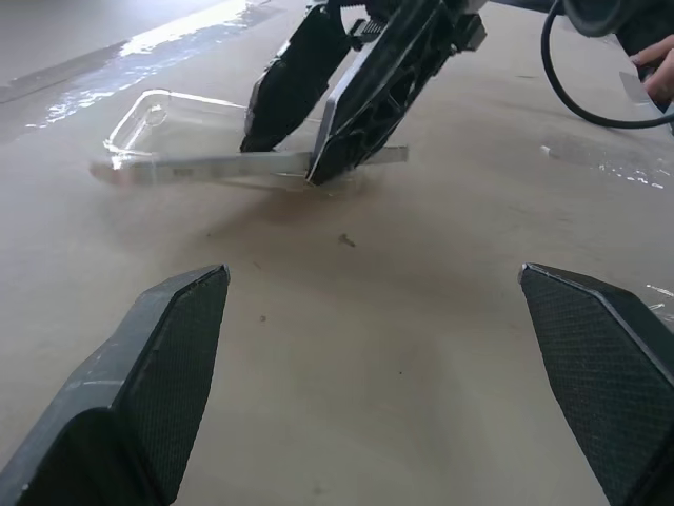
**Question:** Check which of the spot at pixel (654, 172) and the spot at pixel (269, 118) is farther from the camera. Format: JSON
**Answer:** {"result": "spot at pixel (654, 172)"}

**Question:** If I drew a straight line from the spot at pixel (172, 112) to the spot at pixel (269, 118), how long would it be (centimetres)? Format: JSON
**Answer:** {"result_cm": 8.2}

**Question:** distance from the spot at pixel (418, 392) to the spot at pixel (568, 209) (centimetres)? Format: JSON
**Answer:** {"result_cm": 13.9}

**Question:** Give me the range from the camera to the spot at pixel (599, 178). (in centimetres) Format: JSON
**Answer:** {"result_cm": 23.6}

